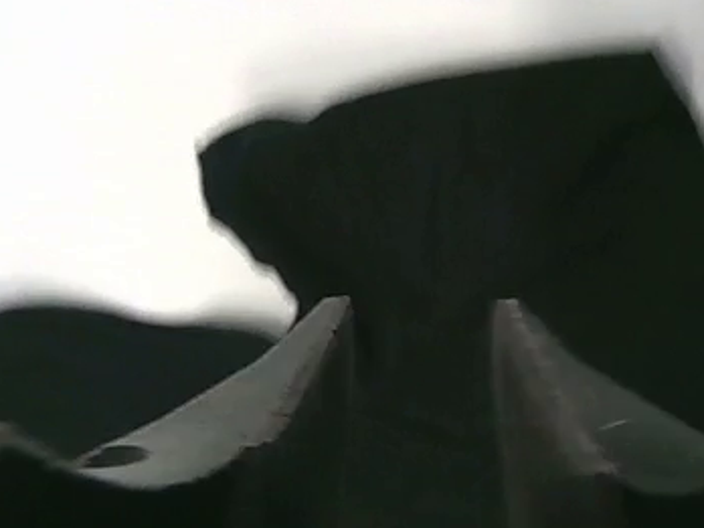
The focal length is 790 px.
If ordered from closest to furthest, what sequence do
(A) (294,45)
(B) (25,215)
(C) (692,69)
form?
1. (C) (692,69)
2. (A) (294,45)
3. (B) (25,215)

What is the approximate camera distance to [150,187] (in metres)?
0.410

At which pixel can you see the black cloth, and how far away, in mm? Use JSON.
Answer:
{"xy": [458, 179], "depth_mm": 287}

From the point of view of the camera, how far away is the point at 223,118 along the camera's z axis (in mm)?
373

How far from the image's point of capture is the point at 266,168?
1.073ft

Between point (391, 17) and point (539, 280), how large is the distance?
0.400 feet

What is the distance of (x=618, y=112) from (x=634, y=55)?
0.063 ft

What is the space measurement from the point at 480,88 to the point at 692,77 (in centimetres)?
7.4

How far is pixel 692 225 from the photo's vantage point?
0.794 ft

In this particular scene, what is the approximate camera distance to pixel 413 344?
1.010 feet

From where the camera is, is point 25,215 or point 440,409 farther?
point 25,215

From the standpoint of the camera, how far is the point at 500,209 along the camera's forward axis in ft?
0.916

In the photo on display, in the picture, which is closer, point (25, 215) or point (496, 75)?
point (496, 75)

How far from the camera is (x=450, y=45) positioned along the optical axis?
0.968ft

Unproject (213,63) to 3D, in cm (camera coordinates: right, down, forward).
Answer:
(-6.5, -9.6, 37.4)

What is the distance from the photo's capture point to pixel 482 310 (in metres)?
0.290

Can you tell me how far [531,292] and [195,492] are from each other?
227 millimetres

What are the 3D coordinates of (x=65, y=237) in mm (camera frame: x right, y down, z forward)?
(-162, -16, 461)
